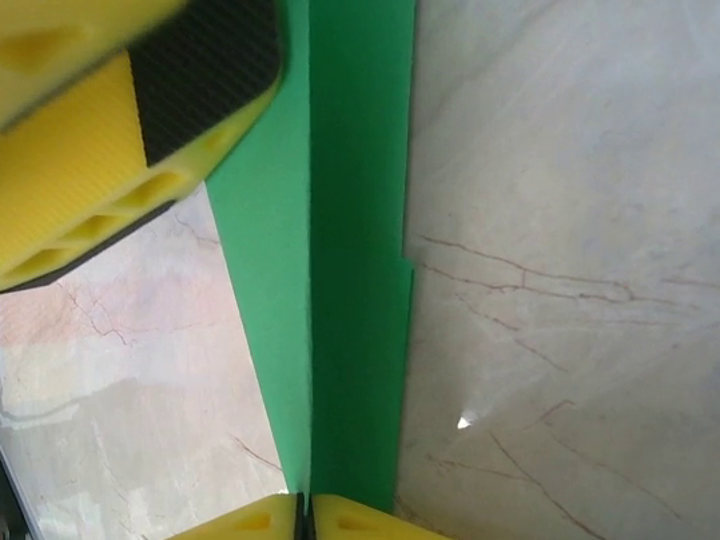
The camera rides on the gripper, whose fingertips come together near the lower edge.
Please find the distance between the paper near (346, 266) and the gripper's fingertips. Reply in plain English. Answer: The straight-line distance between the gripper tips and the paper near (346, 266) is 4.6 centimeters.
